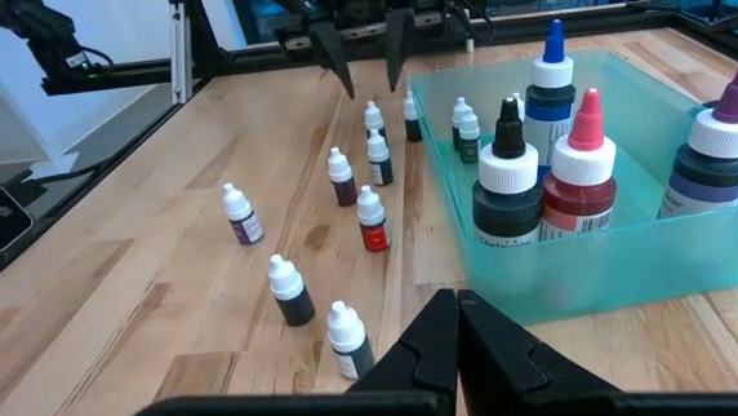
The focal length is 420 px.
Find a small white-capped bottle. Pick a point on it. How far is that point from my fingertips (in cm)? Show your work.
Where the fingertips would meet: pixel (458, 307), depth ~ 10.9 cm
Small white-capped bottle: pixel (241, 217), depth ~ 30.6 cm
Forward = object depth - fingertip depth = 30.6 - 10.9 = 19.7 cm
Right of the fingertips ~ -13.8 cm
Down from the fingertips ~ -3.1 cm
Distance = sqrt(forward**2 + right**2 + down**2) = sqrt(19.7**2 + (-13.8)**2 + (-3.1)**2) = 24.3 cm
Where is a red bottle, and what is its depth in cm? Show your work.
Location: (581, 185)
Opposite edges: (552, 163), (611, 166)
Span in the image = sqrt((611 - 552)**2 + (166 - 163)**2) = 59 px
Real span ~ 2.6 cm
Depth = focal length * real span / span in the image = 420 * 2.6 / 59 = 18.5 cm
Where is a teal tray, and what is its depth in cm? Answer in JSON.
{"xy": [654, 259], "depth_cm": 20.8}
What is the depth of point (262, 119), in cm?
51.4
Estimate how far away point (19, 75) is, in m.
1.504
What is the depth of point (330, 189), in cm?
37.0
